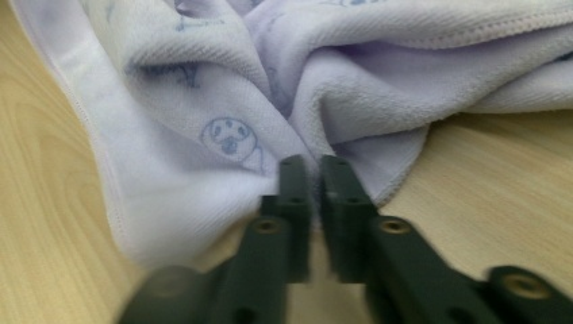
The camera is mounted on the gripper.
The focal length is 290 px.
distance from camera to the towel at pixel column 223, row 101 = 11.4 cm
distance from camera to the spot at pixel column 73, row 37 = 20.0 cm
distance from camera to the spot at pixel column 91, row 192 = 14.8 cm
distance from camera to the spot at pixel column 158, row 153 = 13.2 cm
